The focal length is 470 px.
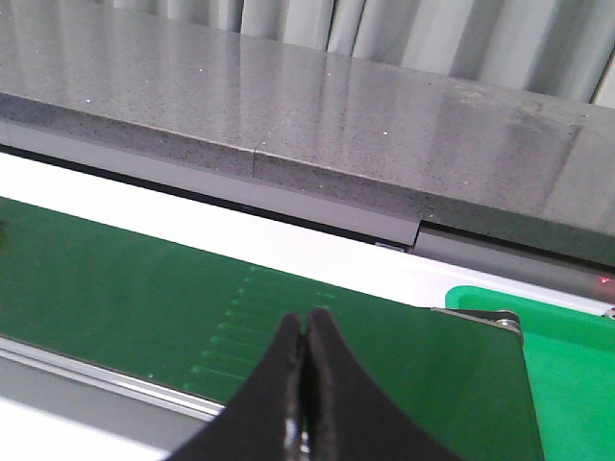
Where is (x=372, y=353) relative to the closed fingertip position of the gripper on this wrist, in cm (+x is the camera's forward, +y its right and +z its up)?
(24.9, 5.0, -7.2)

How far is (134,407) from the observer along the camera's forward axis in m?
0.374

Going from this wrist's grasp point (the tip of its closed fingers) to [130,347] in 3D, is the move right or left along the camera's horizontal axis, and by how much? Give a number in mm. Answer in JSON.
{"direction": "left", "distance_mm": 127}

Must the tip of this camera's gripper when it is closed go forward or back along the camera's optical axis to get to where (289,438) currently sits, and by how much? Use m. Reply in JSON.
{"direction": "back", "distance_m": 0.050}

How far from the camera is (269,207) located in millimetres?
631

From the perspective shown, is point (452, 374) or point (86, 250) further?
point (86, 250)

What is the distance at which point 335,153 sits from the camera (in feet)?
2.029

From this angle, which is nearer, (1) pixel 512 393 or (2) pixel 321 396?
(2) pixel 321 396

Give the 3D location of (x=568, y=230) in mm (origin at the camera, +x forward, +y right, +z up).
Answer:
(540, 299, -13)

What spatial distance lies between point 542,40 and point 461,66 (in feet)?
0.535

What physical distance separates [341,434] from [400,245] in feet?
1.860

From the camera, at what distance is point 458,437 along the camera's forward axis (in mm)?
315

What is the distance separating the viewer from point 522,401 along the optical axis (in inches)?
13.64

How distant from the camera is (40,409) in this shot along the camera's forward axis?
36.4 cm

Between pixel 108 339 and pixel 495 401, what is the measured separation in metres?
0.282

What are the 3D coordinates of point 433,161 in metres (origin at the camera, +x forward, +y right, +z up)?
(0.639, 0.175, 0.078)

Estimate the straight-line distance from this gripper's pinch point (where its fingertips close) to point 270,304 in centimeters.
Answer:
28.5

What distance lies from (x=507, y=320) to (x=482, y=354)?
0.185 ft

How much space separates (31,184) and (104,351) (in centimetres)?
37.7

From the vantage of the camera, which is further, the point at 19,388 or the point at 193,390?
the point at 19,388

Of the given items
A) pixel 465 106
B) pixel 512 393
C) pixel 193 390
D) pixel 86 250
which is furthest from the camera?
pixel 465 106

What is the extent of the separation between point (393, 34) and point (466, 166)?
0.570 metres

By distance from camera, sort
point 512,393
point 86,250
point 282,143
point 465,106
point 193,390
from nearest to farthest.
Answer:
point 193,390
point 512,393
point 86,250
point 282,143
point 465,106

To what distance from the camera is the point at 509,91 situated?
1018 mm

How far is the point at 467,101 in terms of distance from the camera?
2.998ft

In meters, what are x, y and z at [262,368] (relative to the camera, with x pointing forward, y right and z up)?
(0.086, -0.008, -0.027)

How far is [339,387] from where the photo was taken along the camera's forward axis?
0.077 m
